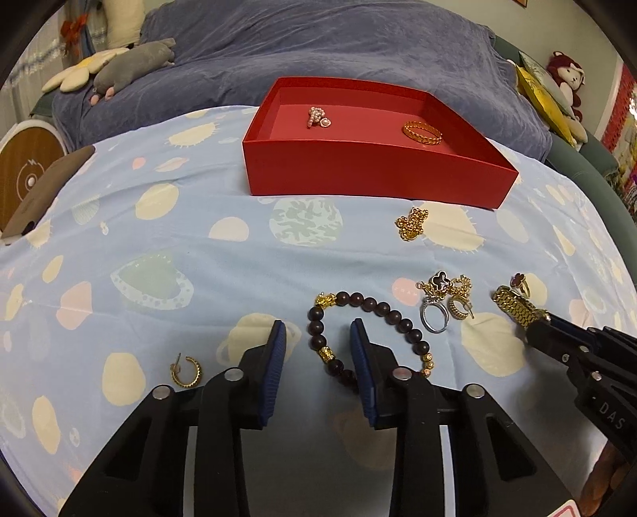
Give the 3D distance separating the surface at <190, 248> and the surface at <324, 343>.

0.108 m.

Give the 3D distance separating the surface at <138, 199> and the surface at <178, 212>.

0.060 m.

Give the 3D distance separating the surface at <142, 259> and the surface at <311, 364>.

0.136 m.

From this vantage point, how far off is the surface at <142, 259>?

0.143 m.

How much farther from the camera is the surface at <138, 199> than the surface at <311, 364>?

0.062 m.

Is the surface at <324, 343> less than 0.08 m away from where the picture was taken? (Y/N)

N.

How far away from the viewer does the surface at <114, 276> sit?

0.132 m.

